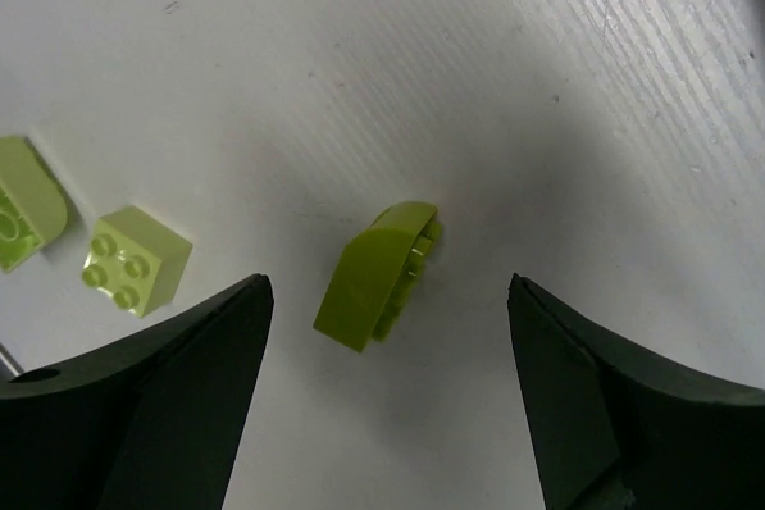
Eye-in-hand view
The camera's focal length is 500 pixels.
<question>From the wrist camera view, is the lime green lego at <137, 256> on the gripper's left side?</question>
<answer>Yep</answer>
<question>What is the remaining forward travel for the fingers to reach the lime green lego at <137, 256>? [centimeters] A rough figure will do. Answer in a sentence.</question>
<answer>In the pointing direction, the distance still to close between the jaws and the lime green lego at <137, 256> is 3 cm.</answer>
